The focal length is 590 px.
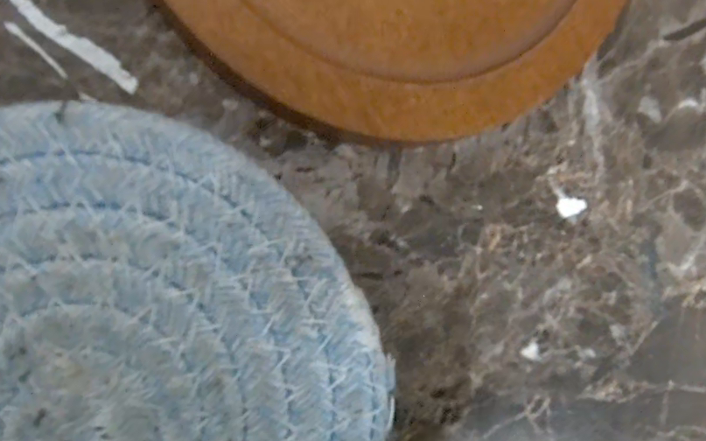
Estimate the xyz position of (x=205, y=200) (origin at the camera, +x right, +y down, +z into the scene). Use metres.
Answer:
(-0.026, -0.003, 0.105)

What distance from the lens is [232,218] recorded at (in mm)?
106

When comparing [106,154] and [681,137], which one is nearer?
[106,154]

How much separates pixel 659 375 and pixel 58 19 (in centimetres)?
14.2

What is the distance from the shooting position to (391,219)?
119 millimetres

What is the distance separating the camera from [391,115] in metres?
0.108

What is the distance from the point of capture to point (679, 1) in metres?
0.137

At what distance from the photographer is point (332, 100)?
0.347ft

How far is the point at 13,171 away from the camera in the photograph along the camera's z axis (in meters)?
0.098

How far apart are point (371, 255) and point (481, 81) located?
1.50 inches

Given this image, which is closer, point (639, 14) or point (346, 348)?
point (346, 348)

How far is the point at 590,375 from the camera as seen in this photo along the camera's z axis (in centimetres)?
12.9

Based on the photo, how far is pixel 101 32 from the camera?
0.107 m

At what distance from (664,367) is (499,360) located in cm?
4.3

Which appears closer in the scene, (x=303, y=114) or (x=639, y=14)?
(x=303, y=114)

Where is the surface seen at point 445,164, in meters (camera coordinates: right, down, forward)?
(0.020, -0.011, 0.122)

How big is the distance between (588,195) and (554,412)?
0.150 feet
